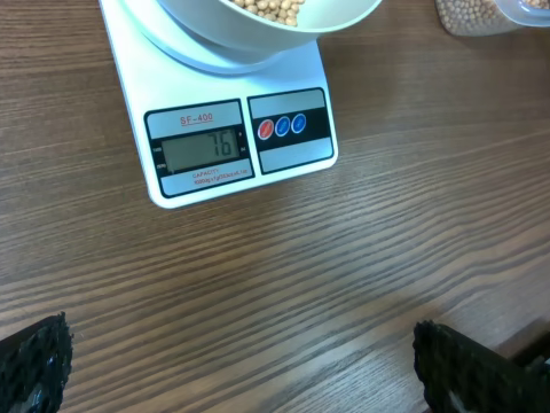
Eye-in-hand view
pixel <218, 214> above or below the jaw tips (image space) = above
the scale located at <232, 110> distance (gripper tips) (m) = 0.187
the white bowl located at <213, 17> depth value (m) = 0.184
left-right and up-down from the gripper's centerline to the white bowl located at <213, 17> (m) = left by 0.019 and up by 0.076
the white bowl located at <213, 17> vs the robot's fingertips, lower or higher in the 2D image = higher
